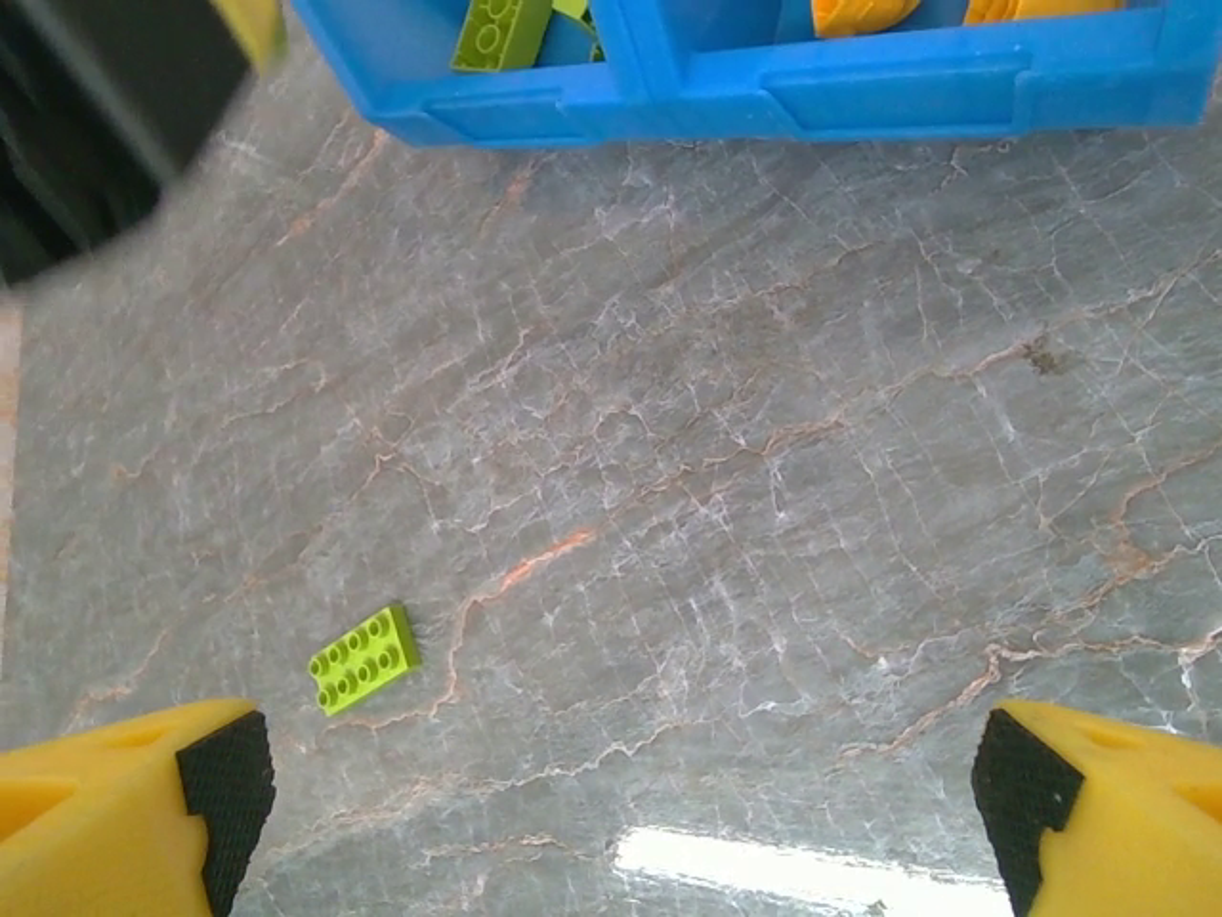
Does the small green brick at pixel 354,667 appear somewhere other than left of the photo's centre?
no

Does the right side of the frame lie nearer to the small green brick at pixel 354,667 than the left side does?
no

